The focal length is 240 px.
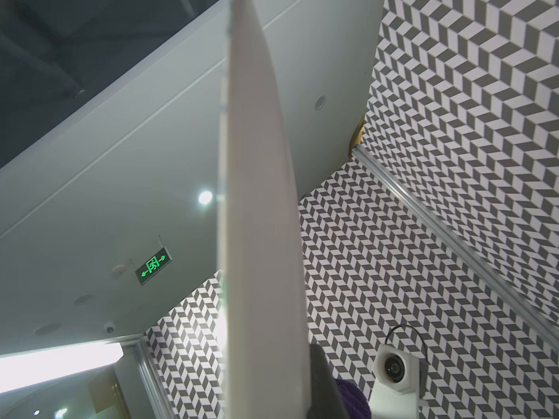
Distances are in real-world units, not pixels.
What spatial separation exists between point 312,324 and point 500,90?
665mm

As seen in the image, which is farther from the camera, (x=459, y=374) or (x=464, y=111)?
(x=459, y=374)

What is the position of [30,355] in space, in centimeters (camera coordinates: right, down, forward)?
(-53.2, 29.1, 48.1)

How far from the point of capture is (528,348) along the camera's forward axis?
61.3 cm

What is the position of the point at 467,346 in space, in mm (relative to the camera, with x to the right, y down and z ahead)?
(520, 355, 645)

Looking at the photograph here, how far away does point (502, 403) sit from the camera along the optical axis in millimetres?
591

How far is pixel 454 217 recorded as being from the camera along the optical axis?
27.05 inches

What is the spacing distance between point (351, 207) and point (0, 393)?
0.91 m

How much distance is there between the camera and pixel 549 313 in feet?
1.94

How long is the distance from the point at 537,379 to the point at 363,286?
454 millimetres

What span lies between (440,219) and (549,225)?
278mm

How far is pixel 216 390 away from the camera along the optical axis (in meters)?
0.69

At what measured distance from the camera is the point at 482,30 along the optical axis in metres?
0.37

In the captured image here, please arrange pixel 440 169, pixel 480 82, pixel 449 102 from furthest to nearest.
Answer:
pixel 440 169 > pixel 449 102 > pixel 480 82

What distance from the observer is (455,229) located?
70.4 centimetres

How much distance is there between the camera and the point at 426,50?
18.01 inches

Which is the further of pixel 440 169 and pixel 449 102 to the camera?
pixel 440 169
